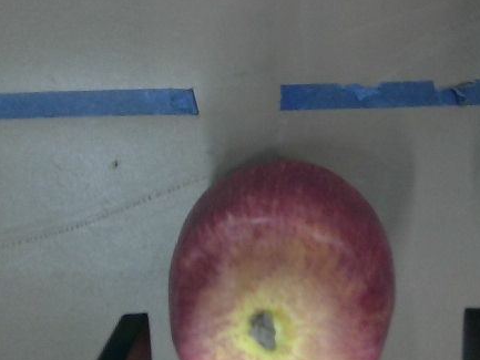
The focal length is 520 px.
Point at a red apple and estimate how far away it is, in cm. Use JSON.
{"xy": [281, 279], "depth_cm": 14.7}
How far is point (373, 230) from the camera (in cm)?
16.2
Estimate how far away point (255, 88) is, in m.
0.199
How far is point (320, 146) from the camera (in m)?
0.203
